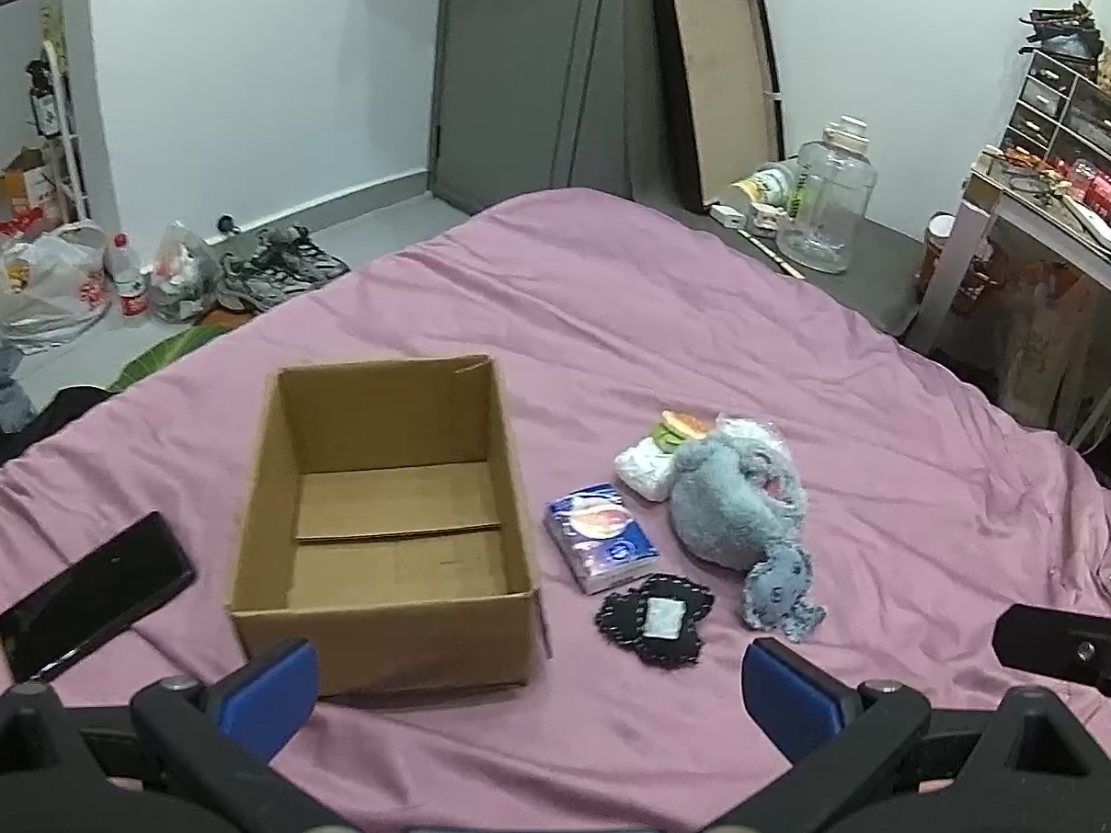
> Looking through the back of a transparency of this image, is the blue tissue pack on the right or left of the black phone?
left
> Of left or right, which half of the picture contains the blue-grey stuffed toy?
right
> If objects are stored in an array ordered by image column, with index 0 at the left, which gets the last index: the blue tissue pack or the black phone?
the blue tissue pack
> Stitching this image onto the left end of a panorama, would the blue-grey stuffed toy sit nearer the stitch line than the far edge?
yes
